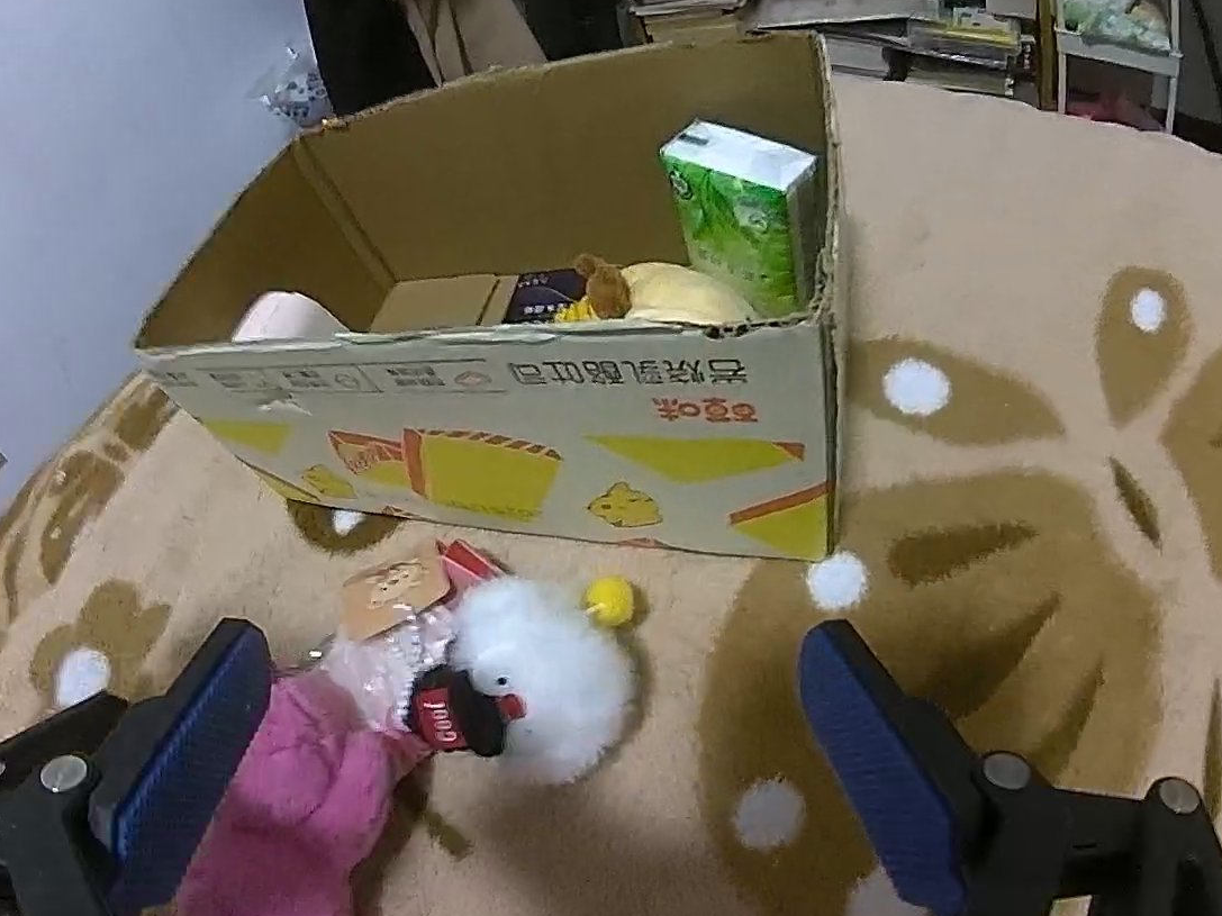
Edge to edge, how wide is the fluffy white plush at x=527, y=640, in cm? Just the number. 4
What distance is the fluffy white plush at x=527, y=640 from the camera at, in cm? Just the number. 18
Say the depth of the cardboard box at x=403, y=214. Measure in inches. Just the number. 13
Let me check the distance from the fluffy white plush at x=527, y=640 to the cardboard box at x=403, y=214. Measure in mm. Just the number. 231
